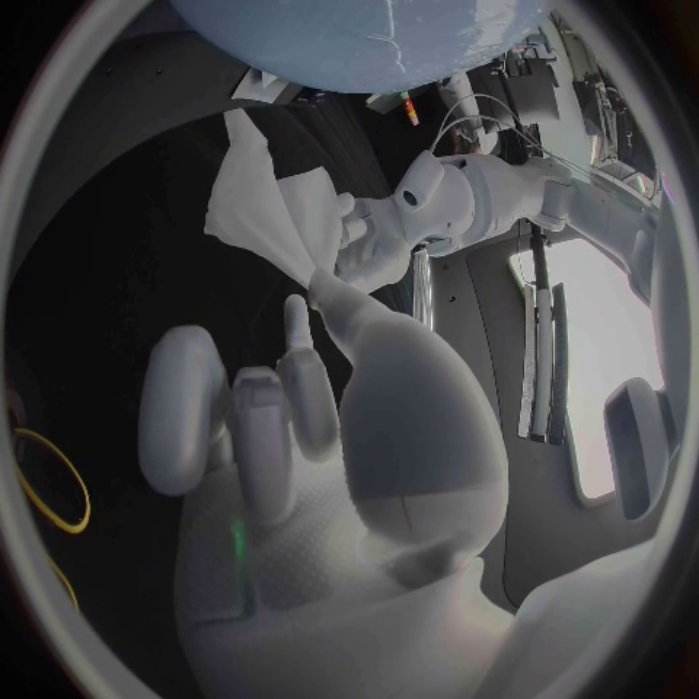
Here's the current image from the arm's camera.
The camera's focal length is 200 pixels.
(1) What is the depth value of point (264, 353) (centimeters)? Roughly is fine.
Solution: 58
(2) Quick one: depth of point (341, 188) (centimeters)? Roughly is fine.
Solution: 112
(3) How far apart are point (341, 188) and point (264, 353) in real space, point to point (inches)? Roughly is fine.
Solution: 41
